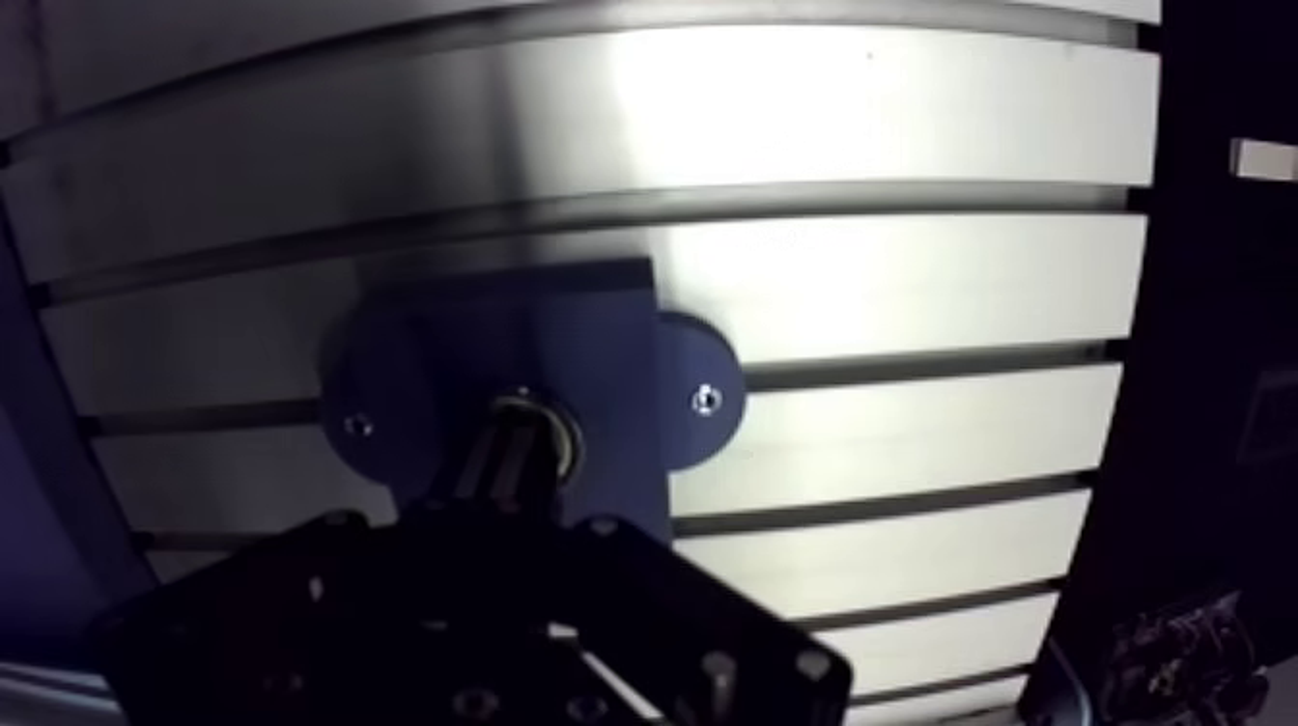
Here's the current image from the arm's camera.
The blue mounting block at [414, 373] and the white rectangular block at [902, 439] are fourteen centimetres apart.
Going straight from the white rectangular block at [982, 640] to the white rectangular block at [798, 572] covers nine centimetres.
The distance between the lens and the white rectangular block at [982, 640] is twenty-six centimetres.
